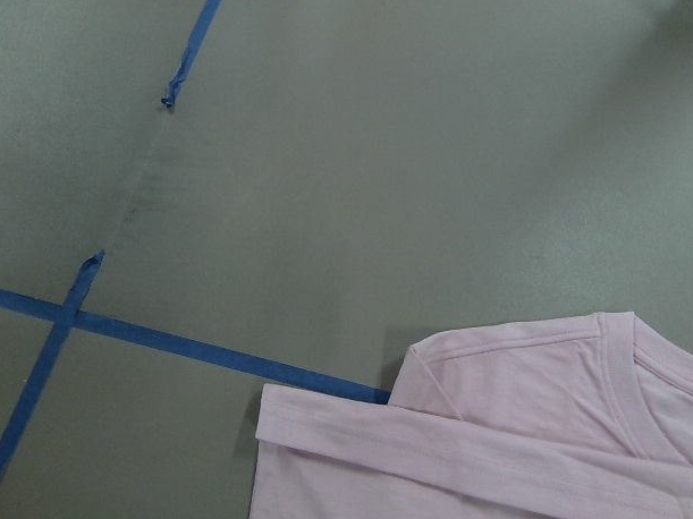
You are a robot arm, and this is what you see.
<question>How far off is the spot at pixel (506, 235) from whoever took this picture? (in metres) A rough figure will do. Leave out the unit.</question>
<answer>0.34</answer>
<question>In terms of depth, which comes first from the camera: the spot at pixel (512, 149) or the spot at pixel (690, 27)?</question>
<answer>spot at pixel (512, 149)</answer>
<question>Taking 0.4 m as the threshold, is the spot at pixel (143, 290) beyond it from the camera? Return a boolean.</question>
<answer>false</answer>
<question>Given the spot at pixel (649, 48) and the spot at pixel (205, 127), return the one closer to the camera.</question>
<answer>spot at pixel (205, 127)</answer>
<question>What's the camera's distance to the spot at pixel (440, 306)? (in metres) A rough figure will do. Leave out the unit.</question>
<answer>0.32</answer>
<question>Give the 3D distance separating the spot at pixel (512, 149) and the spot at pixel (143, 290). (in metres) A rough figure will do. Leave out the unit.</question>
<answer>0.26</answer>
